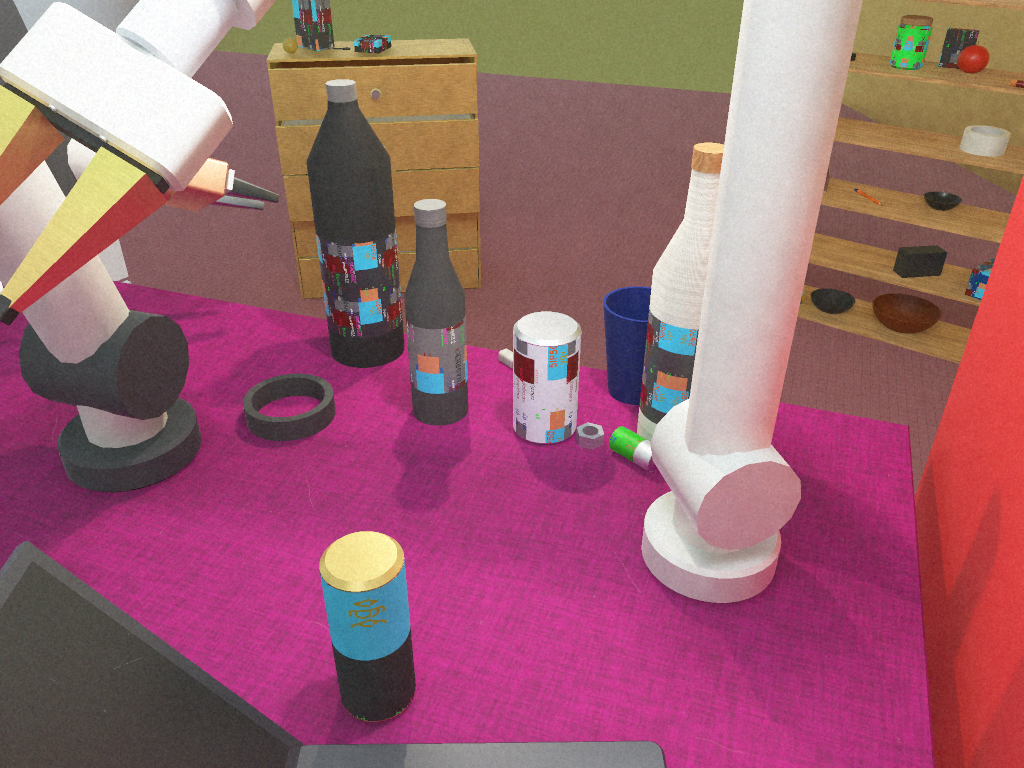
Question: Compare the depth of the nut at x=590, y=436 and the can at x=369, y=624. Which is farther?
Answer: The nut.

Question: Compare the depth of pixel x=912, y=58 and the bottle at x=355, y=234. Which is farther?
Answer: Pixel x=912, y=58.

Question: Compare the depth of the battery at x=632, y=448 and pixel x=446, y=136. Which is farther?
Answer: Pixel x=446, y=136.

Question: Compare the depth of pixel x=51, y=626 and pixel x=352, y=630. Which is farther?
Answer: Pixel x=352, y=630.

Question: Compare the depth of pixel x=262, y=342 and pixel x=442, y=589. Which is farther?
Answer: Pixel x=262, y=342.

Question: How much distance separates the camera from pixel x=518, y=433 (inches)?
Answer: 33.7 in.

